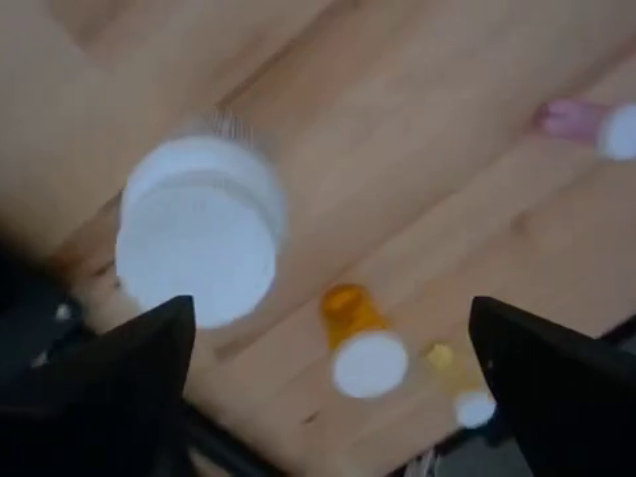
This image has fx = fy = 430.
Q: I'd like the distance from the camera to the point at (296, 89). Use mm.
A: Approx. 244 mm
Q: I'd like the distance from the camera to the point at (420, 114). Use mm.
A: Approx. 261 mm
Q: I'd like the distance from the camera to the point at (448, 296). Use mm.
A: Approx. 320 mm
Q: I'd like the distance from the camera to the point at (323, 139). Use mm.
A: Approx. 258 mm
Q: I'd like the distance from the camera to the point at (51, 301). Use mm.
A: Approx. 245 mm
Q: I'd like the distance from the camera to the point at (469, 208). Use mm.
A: Approx. 293 mm
